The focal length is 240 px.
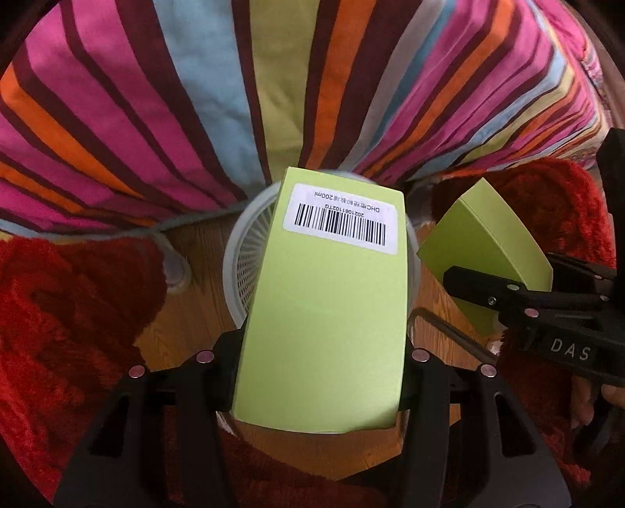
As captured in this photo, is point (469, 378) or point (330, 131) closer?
point (469, 378)

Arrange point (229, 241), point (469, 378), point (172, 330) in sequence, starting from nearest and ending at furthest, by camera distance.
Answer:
point (469, 378) → point (229, 241) → point (172, 330)

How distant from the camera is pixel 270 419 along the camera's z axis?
0.055 m

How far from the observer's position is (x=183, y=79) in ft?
0.259

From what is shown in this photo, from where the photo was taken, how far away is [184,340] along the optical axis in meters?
0.440

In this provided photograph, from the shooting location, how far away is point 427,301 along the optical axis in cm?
55.7

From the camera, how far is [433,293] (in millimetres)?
559

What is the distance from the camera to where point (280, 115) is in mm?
135

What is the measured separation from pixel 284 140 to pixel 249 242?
163mm

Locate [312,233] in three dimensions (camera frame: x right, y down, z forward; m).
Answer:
(0.000, -0.006, 0.073)

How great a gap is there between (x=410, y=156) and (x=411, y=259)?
0.426 feet

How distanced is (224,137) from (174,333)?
1.483ft

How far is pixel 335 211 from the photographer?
0.249 ft

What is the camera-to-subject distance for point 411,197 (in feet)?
1.530

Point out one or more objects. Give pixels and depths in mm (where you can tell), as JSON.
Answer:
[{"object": "striped bedspread", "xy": [273, 78], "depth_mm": 102}, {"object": "barcode label", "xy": [341, 220], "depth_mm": 75}, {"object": "white mesh waste basket", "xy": [234, 269]}]

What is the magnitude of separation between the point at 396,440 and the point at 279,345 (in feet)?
2.686

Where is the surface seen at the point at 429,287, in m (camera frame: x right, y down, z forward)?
(0.299, 0.084, 0.556)

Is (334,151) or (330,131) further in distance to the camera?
(334,151)
